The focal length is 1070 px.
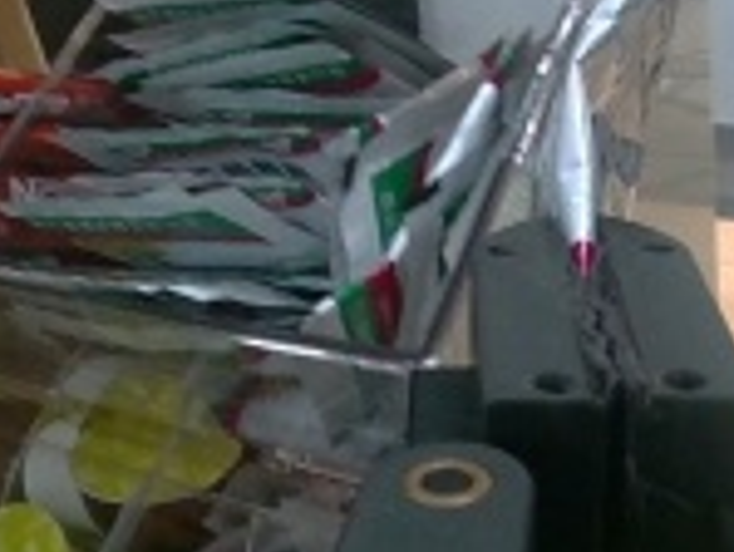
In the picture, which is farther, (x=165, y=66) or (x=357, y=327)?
(x=165, y=66)

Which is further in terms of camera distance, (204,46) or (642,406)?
(204,46)

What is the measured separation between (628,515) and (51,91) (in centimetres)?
22.2

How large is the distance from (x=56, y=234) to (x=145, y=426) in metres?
0.11

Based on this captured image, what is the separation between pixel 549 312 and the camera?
3.64 inches

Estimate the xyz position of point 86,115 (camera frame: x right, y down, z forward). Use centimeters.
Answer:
(-7.0, -4.1, 27.9)

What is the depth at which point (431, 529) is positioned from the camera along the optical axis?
6.6cm

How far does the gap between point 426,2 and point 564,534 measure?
17.5 cm

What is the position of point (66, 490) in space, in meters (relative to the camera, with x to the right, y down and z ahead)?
(-0.094, 0.068, 0.355)

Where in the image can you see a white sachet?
[573, 165]

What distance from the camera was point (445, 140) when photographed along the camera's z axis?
213mm

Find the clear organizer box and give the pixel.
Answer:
(184,372)

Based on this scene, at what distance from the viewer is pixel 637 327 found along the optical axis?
0.09 metres

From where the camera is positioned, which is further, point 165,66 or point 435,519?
point 165,66

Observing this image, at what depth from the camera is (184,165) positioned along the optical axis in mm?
264

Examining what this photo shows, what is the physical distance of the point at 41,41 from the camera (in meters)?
0.41

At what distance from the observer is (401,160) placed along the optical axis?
221 mm

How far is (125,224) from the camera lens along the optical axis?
0.24 metres

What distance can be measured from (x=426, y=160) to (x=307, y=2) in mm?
56
